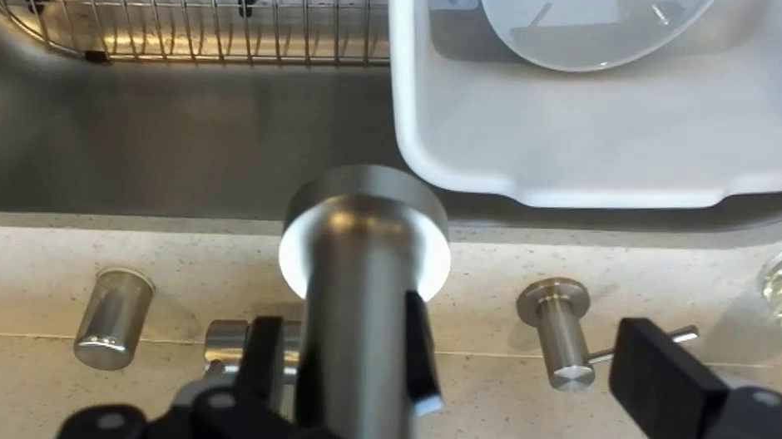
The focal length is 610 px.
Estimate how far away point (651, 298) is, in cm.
45.0
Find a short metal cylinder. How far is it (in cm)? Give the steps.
Pixel: (122, 293)
Edges: (97, 368), (130, 269)
Apparent size = √((130 - 97)² + (368 - 269)²) = 104 px
Actual size ≈ 7.7 cm
Depth = focal length · actual size / apparent size = 610 · 7.7 / 104 = 45.2 cm
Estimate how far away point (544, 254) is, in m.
0.423
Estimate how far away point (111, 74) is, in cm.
57.6
